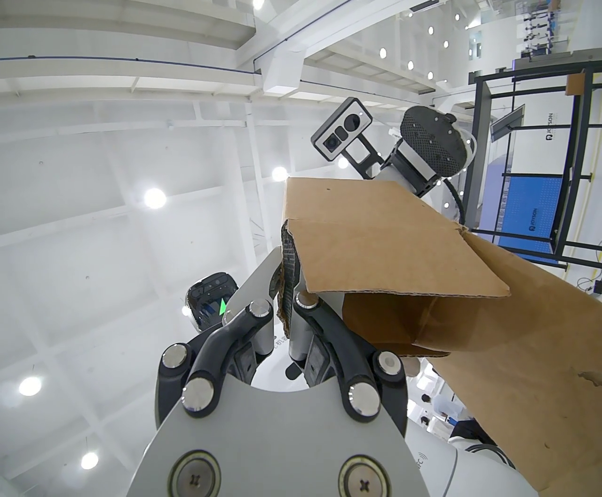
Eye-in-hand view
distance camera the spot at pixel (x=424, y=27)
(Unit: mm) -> 4251 mm
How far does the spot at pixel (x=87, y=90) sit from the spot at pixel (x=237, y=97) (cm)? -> 188.0 cm
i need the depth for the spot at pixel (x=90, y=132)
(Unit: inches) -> 105.1 in
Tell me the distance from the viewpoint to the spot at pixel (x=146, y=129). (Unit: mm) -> 2964 mm
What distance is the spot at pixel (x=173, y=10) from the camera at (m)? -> 2.365 m
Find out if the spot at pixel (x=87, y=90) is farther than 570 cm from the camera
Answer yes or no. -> No
